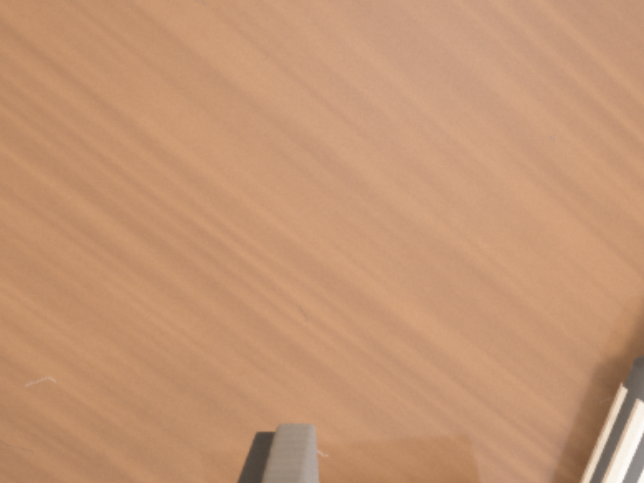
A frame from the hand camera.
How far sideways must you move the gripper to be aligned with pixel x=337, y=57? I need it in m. 0.037 metres left
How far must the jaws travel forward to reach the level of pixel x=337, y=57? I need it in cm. 11.3 centimetres
